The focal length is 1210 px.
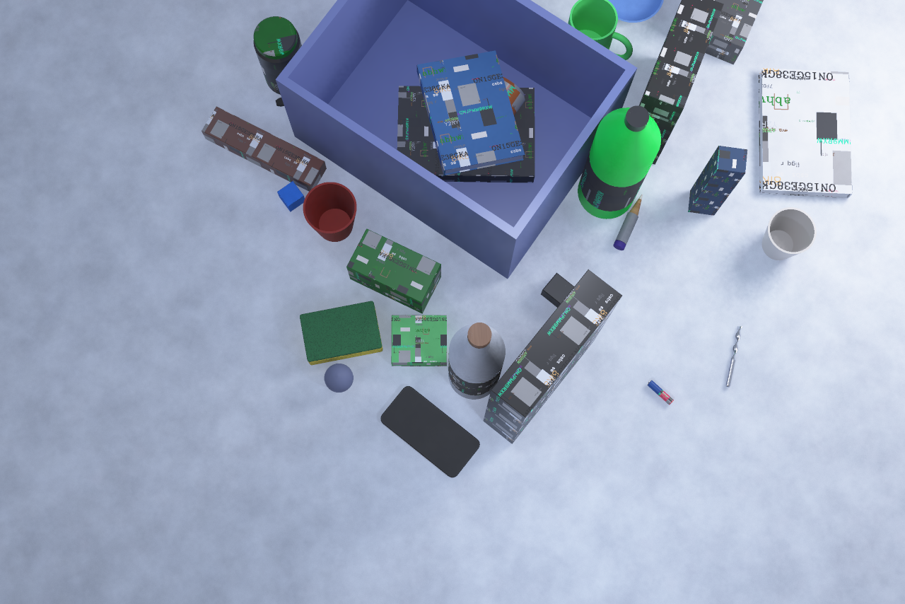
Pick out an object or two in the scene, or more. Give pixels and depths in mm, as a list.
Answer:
- marker [628,226]: 1836 mm
- box [418,341]: 1782 mm

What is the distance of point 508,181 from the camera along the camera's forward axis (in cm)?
186.0

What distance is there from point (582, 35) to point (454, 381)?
0.516 metres

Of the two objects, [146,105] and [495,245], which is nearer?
[495,245]

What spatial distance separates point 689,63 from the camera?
166.9 centimetres

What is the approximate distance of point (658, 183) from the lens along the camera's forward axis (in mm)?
1871

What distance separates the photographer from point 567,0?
1.938m

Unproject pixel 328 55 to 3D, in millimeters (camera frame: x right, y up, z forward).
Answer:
(-180, 358, 1762)

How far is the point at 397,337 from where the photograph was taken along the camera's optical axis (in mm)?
1783

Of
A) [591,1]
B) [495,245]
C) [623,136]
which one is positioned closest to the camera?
[623,136]

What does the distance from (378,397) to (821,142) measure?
783 millimetres

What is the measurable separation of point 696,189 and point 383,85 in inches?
20.12

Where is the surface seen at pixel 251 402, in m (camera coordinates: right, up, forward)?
(-0.297, -0.149, 1.790)

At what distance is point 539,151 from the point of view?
1.878 m

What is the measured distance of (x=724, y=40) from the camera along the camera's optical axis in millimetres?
1858

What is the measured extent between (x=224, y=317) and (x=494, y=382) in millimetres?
426

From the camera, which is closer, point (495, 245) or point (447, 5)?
point (495, 245)

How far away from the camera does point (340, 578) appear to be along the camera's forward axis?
1.735 m
